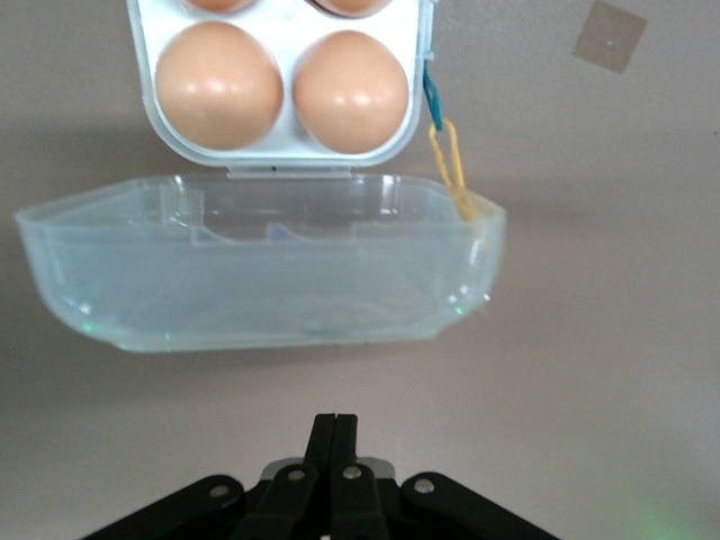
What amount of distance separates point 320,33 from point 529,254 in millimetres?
161

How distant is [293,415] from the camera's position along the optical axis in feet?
0.892

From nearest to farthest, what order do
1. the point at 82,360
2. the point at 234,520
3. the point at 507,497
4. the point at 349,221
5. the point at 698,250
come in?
the point at 234,520, the point at 349,221, the point at 82,360, the point at 698,250, the point at 507,497

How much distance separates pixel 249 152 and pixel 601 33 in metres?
0.172

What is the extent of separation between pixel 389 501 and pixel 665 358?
27.2 centimetres

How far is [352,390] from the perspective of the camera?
0.885 ft

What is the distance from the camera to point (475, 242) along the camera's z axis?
0.309 feet

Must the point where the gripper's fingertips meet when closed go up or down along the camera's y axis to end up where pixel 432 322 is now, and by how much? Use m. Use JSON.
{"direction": "up", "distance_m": 0.051}

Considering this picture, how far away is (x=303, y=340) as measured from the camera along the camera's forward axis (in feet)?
0.319

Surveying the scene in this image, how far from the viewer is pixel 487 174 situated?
223 millimetres

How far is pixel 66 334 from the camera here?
22.8cm

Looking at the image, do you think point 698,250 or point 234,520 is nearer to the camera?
point 234,520

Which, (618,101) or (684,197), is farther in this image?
(684,197)

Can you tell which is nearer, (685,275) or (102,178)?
(102,178)

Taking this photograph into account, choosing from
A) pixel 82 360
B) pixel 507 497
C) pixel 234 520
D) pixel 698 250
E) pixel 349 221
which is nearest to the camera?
pixel 234 520

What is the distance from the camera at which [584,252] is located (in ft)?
0.822

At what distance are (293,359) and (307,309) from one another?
0.168 meters

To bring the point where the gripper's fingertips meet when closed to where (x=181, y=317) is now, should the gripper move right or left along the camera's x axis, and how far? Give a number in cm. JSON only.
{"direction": "left", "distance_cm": 2.8}

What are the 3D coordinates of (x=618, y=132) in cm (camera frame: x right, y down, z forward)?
(13.1, -7.3, 22.2)

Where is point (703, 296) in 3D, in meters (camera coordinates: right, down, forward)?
(0.218, 0.014, 0.277)

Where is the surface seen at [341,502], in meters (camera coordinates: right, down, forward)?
(-0.005, 0.054, 0.102)

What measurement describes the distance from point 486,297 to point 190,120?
0.181 meters

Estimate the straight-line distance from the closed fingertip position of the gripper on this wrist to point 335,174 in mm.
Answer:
101

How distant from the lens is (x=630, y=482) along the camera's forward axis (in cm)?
35.0

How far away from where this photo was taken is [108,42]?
0.580 ft

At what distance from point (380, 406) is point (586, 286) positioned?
0.147 meters

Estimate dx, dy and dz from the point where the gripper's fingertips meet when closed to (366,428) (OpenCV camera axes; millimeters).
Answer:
(12, 38, 120)
